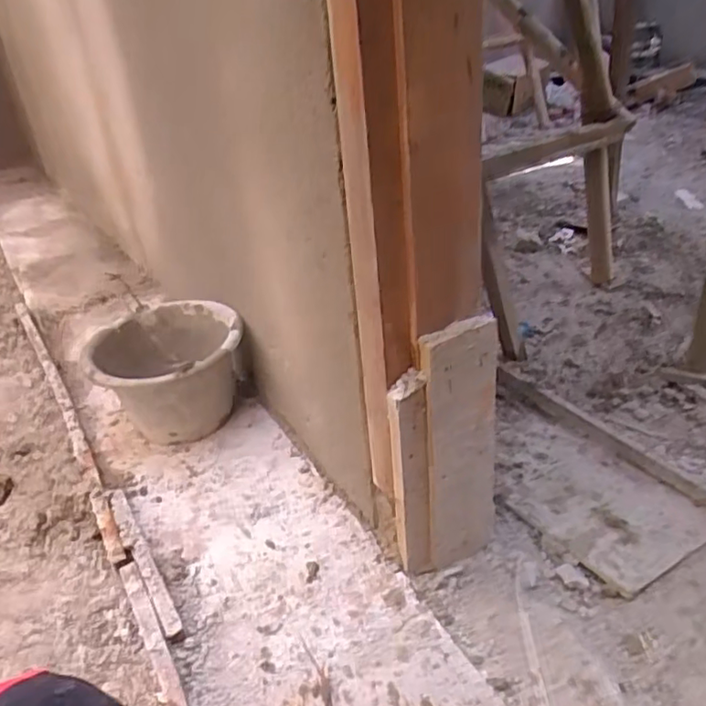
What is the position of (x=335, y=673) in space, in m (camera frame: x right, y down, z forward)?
(-0.020, 0.352, 0.692)

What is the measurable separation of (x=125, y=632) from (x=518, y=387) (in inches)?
31.76

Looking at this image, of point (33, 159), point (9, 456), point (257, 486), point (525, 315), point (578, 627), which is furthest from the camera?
point (33, 159)

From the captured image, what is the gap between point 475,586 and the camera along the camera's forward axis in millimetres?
793

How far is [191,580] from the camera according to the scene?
2.636 feet

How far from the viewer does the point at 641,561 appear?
854 mm

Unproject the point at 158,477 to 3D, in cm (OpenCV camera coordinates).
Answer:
(-29.9, 19.2, 97.1)

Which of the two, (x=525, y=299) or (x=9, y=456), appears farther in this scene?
(x=525, y=299)

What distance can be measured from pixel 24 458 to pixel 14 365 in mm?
380

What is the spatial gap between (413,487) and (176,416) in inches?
17.62

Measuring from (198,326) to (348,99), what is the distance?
62.8cm

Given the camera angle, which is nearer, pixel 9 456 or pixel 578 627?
pixel 578 627

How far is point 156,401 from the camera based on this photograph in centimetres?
95.2

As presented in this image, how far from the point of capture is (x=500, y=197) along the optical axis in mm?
2469

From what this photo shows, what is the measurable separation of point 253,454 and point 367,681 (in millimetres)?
400

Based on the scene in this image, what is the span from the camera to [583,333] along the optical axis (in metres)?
1.523

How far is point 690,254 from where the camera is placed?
1.798 metres

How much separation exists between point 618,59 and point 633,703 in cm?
204.8

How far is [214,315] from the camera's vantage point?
1088 mm

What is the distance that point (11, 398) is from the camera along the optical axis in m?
1.249

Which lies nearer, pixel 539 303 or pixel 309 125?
pixel 309 125

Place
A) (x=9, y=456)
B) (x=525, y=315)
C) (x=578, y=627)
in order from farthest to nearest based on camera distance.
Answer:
(x=525, y=315) → (x=9, y=456) → (x=578, y=627)

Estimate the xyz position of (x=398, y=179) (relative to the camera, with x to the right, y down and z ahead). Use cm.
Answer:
(4.1, -15.8, 57.6)
